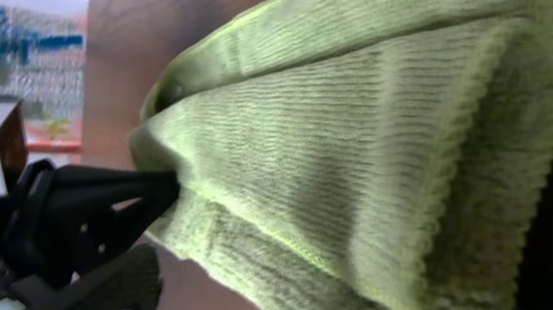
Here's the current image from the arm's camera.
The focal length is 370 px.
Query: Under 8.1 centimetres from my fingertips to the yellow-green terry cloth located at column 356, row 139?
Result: Yes
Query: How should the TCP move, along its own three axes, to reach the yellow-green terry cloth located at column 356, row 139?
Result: Right: 1.4 centimetres, up: 3.0 centimetres, forward: 1.9 centimetres
